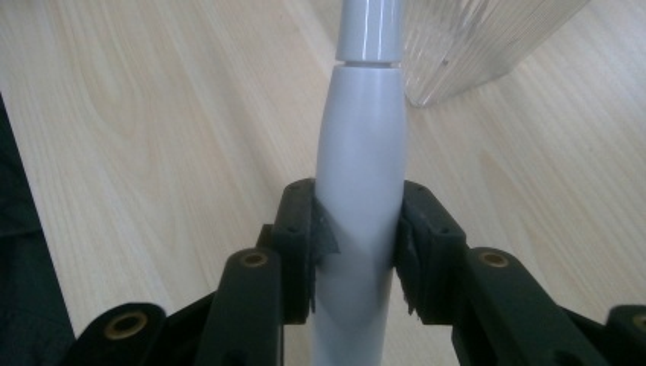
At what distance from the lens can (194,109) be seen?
0.209 meters

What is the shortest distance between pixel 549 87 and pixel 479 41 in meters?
0.110

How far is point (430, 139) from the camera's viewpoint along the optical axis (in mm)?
210

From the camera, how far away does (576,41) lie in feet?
0.759

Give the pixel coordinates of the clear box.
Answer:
(486, 37)

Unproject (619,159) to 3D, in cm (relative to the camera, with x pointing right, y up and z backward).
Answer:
(19.2, 1.6, -21.2)

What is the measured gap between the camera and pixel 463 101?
0.712ft

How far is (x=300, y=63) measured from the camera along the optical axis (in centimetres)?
21.9

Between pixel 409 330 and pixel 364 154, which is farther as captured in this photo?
pixel 409 330

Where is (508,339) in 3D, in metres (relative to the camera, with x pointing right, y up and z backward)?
(0.029, -0.024, -0.052)

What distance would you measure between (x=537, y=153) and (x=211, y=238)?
20.9 cm

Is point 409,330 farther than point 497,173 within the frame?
No

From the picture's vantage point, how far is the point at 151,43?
0.718 ft

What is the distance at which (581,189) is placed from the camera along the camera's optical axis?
206 millimetres

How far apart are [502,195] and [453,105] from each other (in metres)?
0.065

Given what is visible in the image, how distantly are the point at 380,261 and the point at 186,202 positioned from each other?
0.142 m

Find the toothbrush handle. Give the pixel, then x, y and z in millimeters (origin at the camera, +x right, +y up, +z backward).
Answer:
(360, 191), at (10, -2, -83)

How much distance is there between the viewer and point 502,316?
5.4 cm

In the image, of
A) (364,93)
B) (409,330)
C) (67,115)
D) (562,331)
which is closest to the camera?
(562,331)
